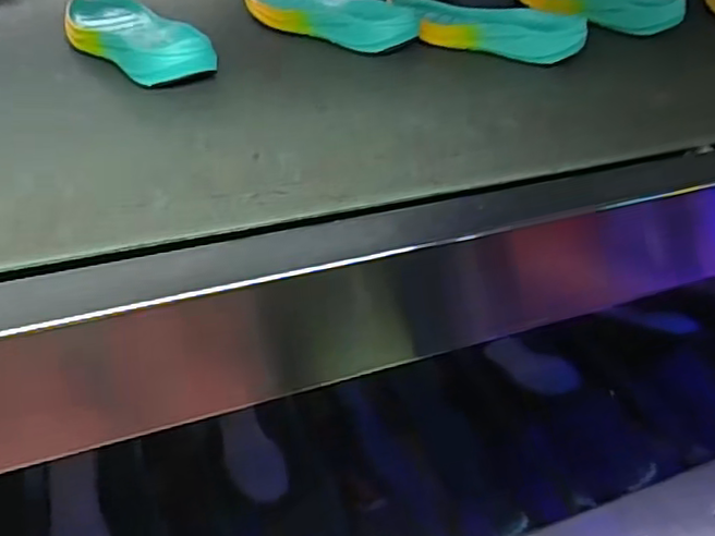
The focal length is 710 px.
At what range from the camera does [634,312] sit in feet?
3.556

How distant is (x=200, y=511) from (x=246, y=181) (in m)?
0.462

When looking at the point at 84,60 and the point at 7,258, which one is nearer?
the point at 7,258

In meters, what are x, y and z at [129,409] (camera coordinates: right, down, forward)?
(-0.268, 0.164, 0.822)

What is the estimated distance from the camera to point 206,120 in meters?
0.541

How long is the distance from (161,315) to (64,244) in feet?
1.464

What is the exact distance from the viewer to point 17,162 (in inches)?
18.41

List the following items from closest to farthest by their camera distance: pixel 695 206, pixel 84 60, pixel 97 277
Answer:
pixel 97 277
pixel 84 60
pixel 695 206

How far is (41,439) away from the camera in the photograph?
28.36 inches

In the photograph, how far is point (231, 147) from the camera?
51.0cm

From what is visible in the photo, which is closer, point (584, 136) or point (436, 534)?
point (584, 136)

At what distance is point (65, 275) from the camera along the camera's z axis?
37.1 centimetres

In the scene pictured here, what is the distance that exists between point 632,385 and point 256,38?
0.721 metres

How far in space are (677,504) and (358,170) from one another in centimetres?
60.5

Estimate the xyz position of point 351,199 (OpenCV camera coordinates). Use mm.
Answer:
(-5, -45, 461)

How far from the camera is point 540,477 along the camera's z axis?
879mm

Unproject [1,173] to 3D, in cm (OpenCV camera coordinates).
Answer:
(-23.7, -6.3, 45.4)

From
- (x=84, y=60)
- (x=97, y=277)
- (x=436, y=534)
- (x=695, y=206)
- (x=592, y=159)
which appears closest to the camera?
(x=97, y=277)

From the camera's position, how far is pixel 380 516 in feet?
2.801

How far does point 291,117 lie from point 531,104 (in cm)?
22.0

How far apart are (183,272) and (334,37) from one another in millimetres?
406

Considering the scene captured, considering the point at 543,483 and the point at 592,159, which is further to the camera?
the point at 543,483

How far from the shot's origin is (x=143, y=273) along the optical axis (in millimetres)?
381
